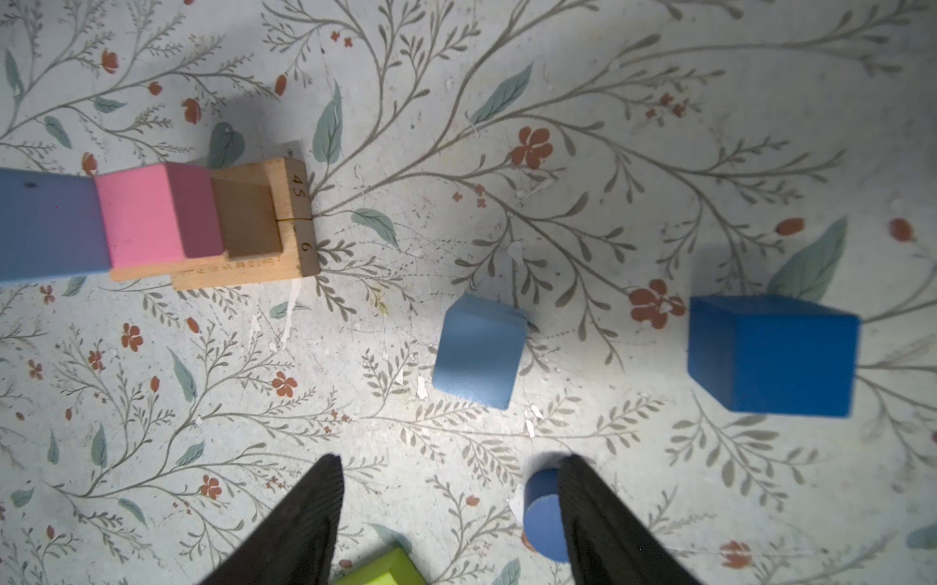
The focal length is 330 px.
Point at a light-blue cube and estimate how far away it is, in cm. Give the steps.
Location: (483, 340)
Edge pixels: (440, 340), (519, 361)
Apparent span = sqrt((519 - 440)^2 + (361 - 340)^2) = 82 px
Real span: about 2.9 cm
Distance = focal length * real span / apparent span = 330 * 2.9 / 82 = 11.7 cm
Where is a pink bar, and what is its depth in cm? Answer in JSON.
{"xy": [157, 202], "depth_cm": 10.3}
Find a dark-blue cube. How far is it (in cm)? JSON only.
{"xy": [772, 348], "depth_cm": 9.7}
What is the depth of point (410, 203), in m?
0.146
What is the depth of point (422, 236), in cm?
14.7
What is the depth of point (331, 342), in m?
0.165
